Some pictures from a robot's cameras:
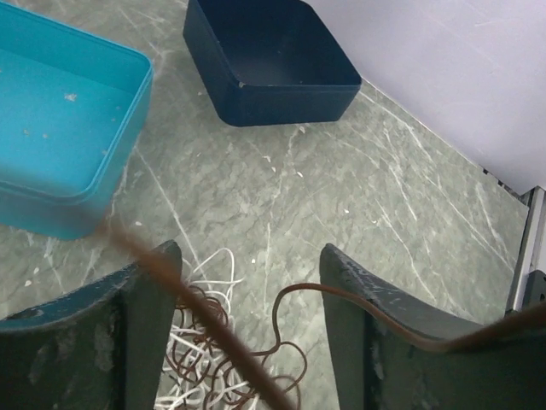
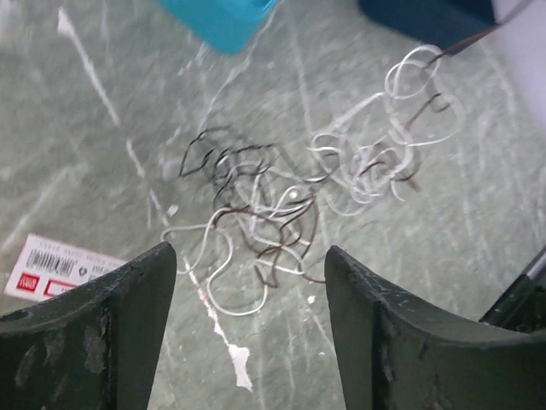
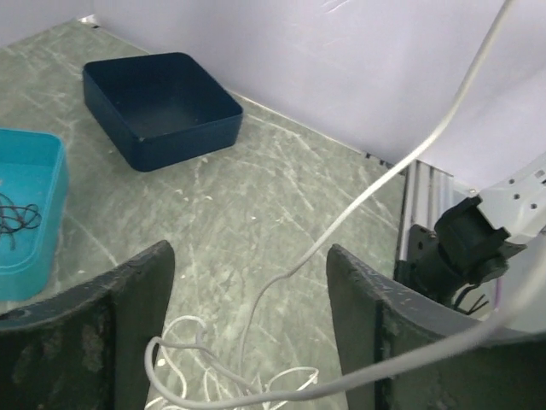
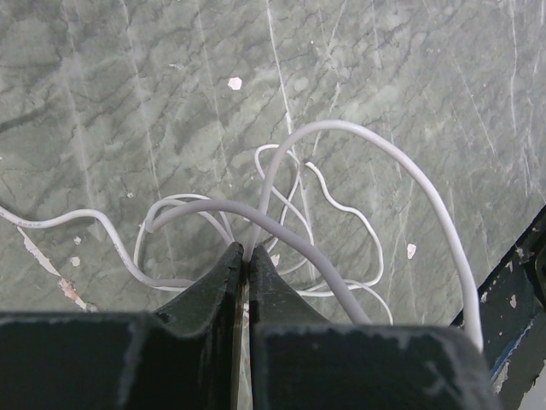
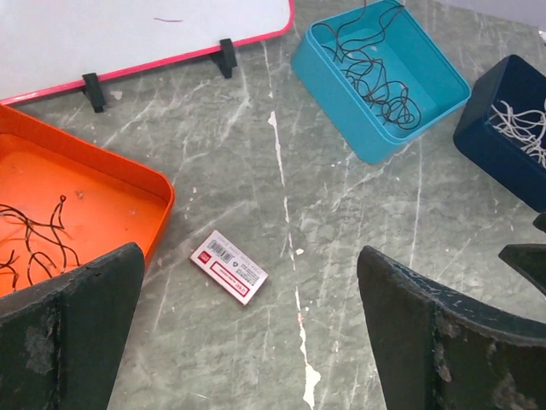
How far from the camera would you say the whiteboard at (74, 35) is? Approximately 34.3 cm
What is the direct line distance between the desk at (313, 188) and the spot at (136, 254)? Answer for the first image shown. Approximately 20.6 cm
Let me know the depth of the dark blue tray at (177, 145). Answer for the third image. Approximately 50.7 cm
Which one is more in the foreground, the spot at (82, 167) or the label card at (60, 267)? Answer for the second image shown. The label card at (60, 267)
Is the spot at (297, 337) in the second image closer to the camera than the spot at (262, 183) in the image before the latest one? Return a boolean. False
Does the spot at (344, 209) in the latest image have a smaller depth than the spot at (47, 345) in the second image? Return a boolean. False
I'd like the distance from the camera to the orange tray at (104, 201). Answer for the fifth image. Approximately 34.6 cm
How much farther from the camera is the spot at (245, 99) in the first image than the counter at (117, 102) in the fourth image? 23.7 cm
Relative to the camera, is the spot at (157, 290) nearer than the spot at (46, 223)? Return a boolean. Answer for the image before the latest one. False
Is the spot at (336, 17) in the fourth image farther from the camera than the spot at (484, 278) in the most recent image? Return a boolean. False
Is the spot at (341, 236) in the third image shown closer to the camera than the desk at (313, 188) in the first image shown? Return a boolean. False
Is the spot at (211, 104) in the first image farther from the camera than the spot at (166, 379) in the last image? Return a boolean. True
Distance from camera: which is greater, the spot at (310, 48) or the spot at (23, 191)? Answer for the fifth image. The spot at (310, 48)
